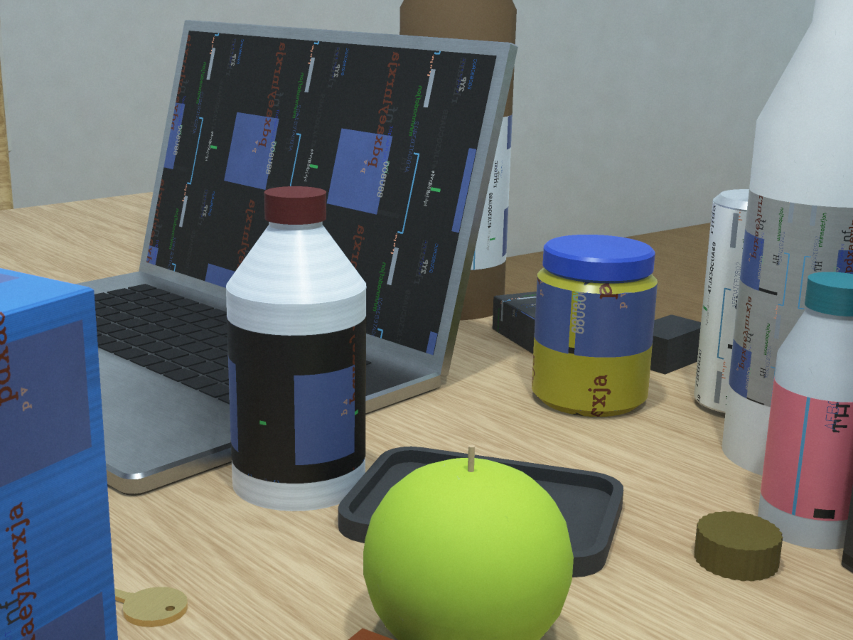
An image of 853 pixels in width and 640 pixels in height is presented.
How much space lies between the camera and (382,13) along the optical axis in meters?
3.23

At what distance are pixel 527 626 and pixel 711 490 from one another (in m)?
0.21

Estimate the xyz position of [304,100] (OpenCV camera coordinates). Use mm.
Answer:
(-90, -161, 822)

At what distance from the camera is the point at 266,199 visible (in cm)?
53.7

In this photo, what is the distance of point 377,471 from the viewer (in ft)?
1.90

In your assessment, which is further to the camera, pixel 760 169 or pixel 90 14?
pixel 90 14

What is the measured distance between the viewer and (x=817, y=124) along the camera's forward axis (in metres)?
0.55

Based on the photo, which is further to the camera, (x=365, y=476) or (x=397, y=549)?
(x=365, y=476)

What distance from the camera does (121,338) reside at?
768 millimetres

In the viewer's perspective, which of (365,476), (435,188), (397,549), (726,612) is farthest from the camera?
(435,188)

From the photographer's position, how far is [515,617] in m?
0.40

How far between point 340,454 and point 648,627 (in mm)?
175

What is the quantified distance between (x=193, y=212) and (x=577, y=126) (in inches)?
120.10

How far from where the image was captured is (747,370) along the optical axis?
604 millimetres

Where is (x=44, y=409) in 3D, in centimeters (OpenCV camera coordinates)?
(-9.7, 2.3, 28.4)

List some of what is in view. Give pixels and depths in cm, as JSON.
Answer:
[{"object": "cap", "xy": [738, 545], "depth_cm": 49.9}, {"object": "bottle", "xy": [296, 361], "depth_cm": 53.3}]

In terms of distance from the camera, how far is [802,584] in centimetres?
49.8

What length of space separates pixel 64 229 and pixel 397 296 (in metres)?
0.53
